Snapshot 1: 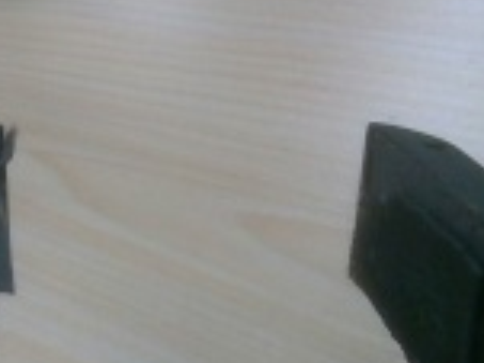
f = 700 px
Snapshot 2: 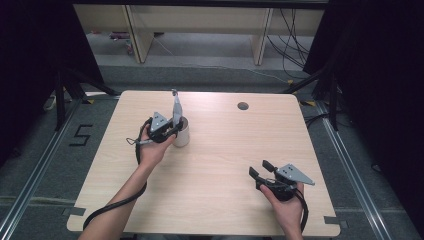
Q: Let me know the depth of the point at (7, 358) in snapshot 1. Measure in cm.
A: Roughly 18.1 cm.
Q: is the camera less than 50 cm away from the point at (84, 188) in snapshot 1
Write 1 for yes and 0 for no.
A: 1
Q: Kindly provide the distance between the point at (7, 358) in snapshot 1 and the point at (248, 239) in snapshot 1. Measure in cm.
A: Roughly 7.7 cm.
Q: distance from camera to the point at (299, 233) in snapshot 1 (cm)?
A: Roughly 21.4 cm.
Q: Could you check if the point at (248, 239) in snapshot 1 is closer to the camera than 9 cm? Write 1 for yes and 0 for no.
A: 0
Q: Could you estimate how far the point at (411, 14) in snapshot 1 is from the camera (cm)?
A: Roughly 31.1 cm.
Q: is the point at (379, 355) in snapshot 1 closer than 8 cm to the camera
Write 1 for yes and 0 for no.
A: 0
